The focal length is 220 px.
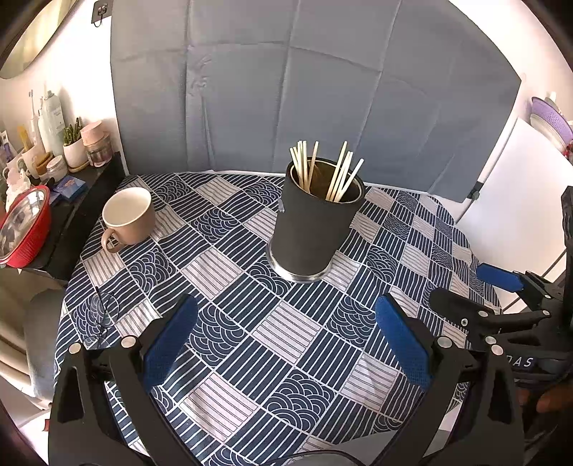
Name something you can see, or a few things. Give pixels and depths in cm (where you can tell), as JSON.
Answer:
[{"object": "black cylindrical holder", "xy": [312, 226], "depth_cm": 27.3}, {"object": "blue patterned cloth", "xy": [272, 344], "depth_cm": 27.7}, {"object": "side shelf", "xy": [62, 224]}, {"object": "beige mug", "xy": [127, 217]}]

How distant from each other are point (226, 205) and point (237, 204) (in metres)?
0.022

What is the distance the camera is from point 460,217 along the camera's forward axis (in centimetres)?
75.3

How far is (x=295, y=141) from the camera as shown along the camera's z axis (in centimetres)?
47.7

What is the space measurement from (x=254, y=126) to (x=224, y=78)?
0.130m

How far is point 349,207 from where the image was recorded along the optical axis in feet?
0.834

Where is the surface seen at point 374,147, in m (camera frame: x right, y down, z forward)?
(0.230, -0.222, 0.503)

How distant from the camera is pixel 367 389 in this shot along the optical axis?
243 mm

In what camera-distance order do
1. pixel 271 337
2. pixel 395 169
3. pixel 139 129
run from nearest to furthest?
pixel 271 337
pixel 139 129
pixel 395 169

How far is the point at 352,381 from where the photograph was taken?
25.2 cm

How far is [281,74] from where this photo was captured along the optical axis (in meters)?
0.352

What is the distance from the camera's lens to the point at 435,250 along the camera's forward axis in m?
0.471

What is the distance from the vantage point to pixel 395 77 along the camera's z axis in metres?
0.354

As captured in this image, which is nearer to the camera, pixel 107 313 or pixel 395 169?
pixel 107 313

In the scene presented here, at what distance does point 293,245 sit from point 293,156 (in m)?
0.123

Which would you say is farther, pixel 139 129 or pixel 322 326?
pixel 139 129

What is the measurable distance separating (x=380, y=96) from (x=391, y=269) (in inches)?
15.09

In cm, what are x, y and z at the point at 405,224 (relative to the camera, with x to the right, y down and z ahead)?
(31.7, -2.5, 51.7)
